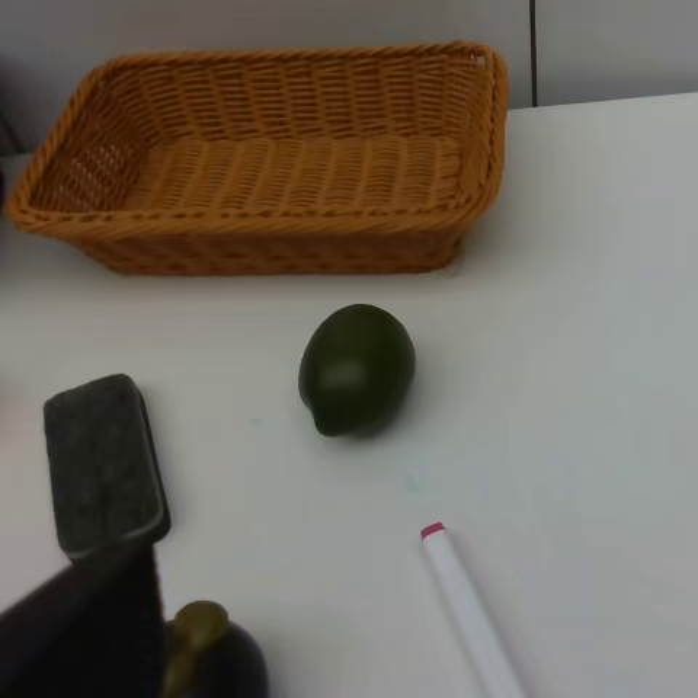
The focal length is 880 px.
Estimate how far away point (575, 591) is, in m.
0.404
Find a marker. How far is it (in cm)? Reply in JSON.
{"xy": [470, 617], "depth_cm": 38.6}
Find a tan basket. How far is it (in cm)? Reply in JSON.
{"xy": [338, 160], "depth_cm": 64.8}
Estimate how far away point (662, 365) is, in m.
0.492
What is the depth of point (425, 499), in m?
0.442
